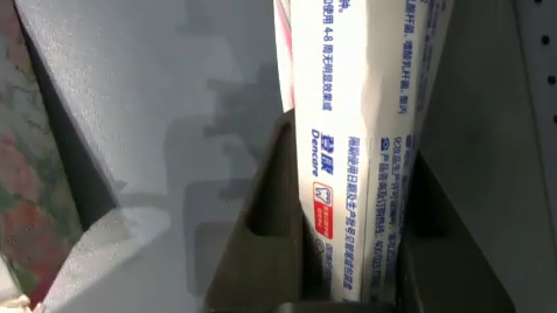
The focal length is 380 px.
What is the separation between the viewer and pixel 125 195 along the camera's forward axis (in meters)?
0.159

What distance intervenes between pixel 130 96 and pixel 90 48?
0.90 inches

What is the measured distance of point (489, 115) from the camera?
0.240 metres

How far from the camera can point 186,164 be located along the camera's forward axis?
167 mm

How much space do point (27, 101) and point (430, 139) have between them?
7.68 inches

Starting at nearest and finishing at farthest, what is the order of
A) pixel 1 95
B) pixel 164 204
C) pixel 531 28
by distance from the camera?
pixel 1 95 < pixel 164 204 < pixel 531 28

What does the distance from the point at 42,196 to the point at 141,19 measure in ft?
0.257

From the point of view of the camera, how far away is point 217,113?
0.568ft

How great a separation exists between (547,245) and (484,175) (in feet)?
0.258

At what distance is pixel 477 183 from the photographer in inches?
9.28

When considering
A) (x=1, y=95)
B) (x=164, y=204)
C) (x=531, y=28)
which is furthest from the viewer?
(x=531, y=28)

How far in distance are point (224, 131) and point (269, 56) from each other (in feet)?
0.137

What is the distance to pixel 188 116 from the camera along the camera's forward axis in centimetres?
16.8

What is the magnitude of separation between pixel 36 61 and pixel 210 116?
0.067 metres

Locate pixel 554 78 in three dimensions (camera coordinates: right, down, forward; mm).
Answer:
(178, -50, 238)

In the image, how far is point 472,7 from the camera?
0.234m

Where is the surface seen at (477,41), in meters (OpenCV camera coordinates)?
(0.126, -0.073, 0.236)

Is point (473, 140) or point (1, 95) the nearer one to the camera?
point (1, 95)

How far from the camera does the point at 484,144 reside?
0.238 m

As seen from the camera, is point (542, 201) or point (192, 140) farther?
point (542, 201)

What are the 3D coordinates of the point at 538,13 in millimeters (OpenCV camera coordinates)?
(163, -90, 229)

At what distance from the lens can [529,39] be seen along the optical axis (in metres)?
0.238

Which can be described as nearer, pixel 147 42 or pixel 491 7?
pixel 147 42
